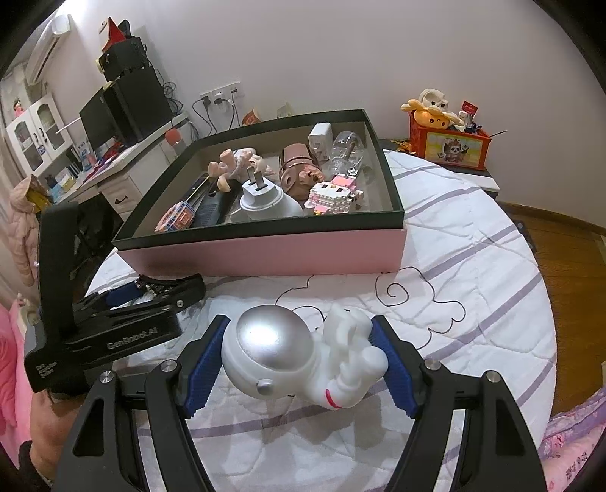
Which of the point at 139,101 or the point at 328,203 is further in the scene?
the point at 139,101

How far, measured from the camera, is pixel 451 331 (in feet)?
0.429

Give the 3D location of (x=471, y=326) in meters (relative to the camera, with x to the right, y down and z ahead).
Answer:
(0.122, 0.048, 0.128)

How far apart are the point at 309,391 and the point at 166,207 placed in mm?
296

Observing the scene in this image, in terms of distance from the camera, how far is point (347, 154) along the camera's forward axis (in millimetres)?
244

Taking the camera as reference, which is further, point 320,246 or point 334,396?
point 320,246

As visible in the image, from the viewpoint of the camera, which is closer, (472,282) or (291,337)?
(291,337)

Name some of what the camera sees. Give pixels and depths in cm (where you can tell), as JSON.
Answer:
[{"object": "red toy box", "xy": [451, 146], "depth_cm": 68.6}, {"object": "monitor", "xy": [97, 122]}]

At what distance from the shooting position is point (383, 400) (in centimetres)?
11.6

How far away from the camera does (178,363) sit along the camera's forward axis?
0.072 meters

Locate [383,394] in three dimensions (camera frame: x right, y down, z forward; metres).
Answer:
(0.051, 0.083, 0.119)

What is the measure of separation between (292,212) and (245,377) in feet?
0.470

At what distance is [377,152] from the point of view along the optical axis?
210 mm

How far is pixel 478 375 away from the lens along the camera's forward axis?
0.106 m

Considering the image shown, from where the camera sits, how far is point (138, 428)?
0.120 metres

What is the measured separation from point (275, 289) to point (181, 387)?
126mm

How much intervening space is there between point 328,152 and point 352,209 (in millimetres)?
129

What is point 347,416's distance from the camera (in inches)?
4.54
